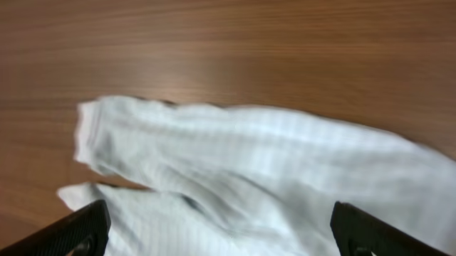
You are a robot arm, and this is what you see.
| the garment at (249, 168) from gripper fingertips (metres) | 0.094 |
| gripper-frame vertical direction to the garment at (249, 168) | down |
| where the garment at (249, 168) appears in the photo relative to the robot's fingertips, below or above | above |
